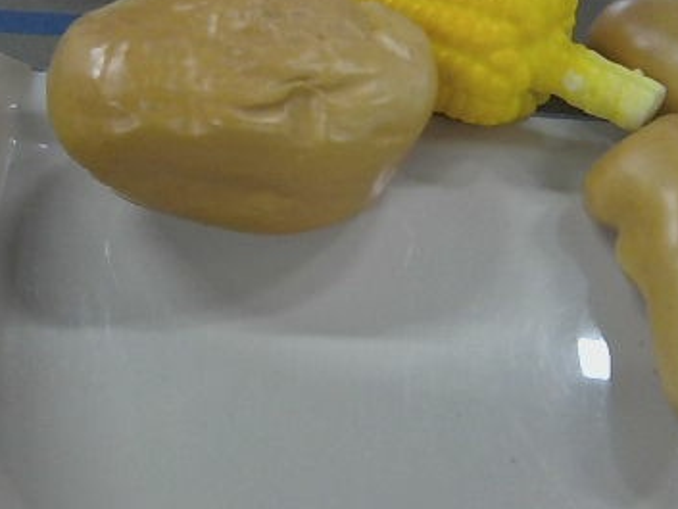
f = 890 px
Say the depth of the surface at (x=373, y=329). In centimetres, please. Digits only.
22.8
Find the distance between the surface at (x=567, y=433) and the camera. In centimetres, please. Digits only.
21.5
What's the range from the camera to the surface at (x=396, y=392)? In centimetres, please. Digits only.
21.9
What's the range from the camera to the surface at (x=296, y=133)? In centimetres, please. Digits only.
19.9
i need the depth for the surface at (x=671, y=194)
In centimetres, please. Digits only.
21.5
